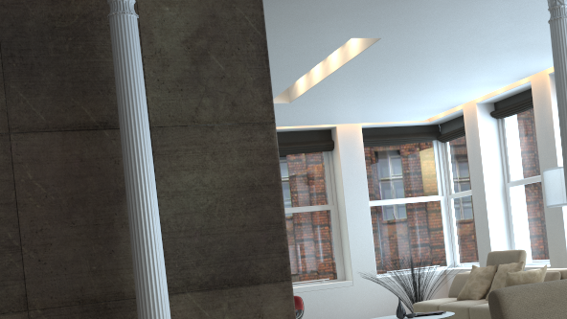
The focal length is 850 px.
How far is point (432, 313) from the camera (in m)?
8.618
